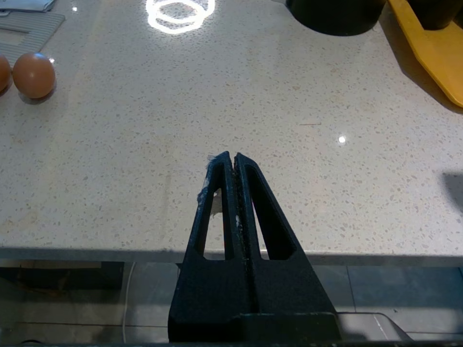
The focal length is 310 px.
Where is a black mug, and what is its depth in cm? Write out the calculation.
Location: (339, 17)
Edges: (295, 18), (378, 18)
Size in the image = 378 - 295 = 83 px
True size ≈ 11.5 cm
Distance from the camera = focal length * true size / size in the image = 310 * 11.5 / 83 = 43.0 cm
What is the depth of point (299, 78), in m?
0.401
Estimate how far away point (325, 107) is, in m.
0.374
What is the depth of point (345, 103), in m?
0.377
